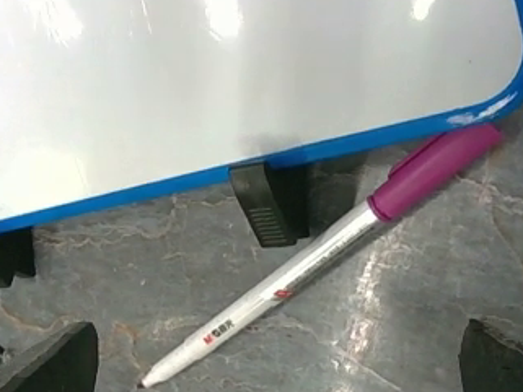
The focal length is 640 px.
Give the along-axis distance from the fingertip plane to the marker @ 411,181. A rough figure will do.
Around 63 mm.
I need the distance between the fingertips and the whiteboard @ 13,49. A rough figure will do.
Around 137 mm.
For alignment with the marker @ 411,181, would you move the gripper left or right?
Right.
